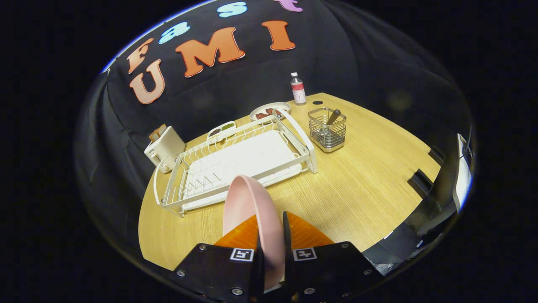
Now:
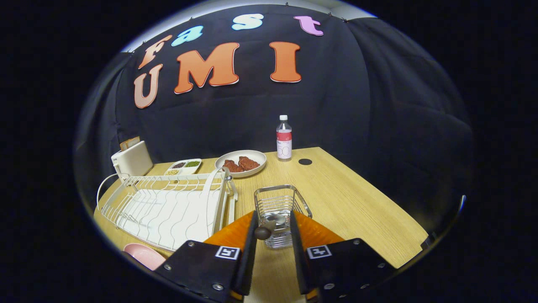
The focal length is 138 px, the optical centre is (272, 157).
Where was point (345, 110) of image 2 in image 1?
[336, 64]
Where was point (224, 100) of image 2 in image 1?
[236, 71]
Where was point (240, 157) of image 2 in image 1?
[266, 109]
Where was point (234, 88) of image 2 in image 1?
[242, 61]
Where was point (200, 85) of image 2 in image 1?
[210, 64]
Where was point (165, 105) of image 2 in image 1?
[178, 91]
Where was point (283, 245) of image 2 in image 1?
[336, 145]
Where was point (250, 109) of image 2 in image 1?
[261, 74]
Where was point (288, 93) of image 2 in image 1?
[288, 57]
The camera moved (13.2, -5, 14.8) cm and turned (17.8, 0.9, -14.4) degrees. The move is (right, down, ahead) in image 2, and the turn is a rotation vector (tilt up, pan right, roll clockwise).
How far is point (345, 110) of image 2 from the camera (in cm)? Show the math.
Match in image 1: (336, 64)
Lens distortion: too large to triangulate
Depth by eye ≈ 63.0 cm
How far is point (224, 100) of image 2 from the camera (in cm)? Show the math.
Match in image 1: (236, 71)
Lens distortion: too large to triangulate
Depth by eye ≈ 55.5 cm
